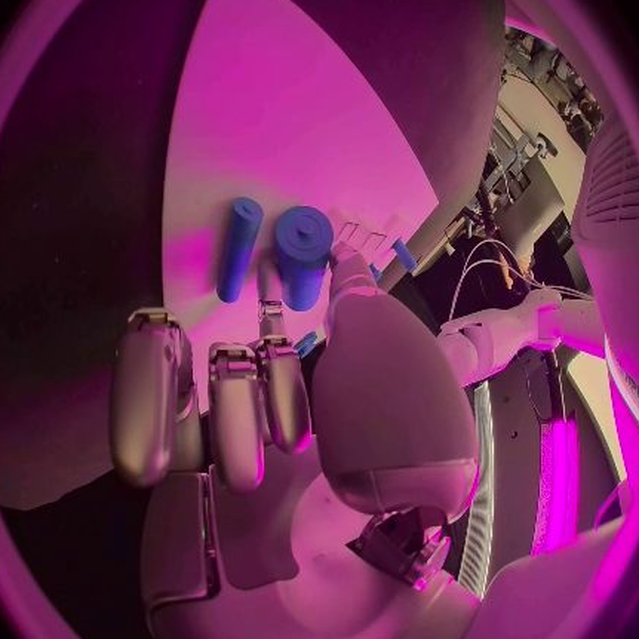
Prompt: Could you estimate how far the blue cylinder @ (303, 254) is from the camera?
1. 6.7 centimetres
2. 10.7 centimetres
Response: 2

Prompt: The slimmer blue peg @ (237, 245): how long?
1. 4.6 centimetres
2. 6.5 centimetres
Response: 1

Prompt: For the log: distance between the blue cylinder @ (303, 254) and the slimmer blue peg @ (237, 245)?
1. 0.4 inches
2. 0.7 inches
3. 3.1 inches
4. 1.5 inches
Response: 4

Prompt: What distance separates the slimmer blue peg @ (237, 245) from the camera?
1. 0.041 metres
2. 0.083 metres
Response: 2

